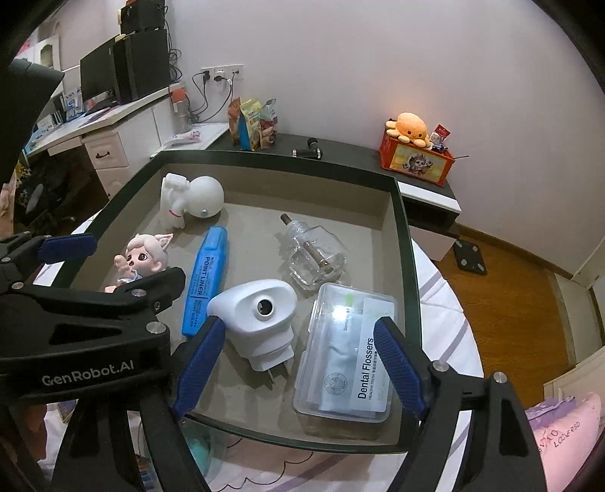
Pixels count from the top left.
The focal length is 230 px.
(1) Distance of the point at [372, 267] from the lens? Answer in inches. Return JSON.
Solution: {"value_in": 8.3}
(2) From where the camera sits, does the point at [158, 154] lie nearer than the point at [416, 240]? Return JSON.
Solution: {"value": true}
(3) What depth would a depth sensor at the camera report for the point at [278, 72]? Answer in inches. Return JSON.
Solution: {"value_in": 33.2}
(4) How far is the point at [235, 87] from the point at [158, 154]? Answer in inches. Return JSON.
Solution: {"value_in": 40.7}
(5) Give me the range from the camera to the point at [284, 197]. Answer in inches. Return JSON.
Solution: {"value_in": 9.9}
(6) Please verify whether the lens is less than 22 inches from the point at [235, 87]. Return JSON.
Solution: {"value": false}
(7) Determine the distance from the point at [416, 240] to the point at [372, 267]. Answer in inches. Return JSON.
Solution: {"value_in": 36.4}
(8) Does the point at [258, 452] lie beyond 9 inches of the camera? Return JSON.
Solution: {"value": false}
